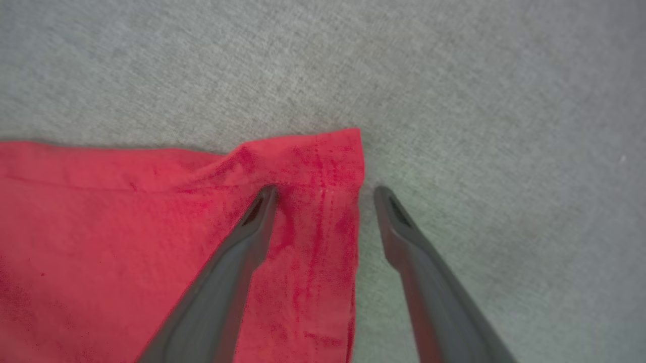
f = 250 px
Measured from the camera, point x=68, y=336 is 4.2 in away.
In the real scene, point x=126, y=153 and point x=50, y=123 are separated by 1.4 in, point to point.
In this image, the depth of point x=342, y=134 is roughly 3.8 in.
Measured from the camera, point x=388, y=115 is 4.0 in away.
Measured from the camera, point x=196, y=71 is 3.7 in away.
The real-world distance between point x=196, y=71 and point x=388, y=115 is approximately 3.0 in.
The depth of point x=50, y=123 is 3.7 in.
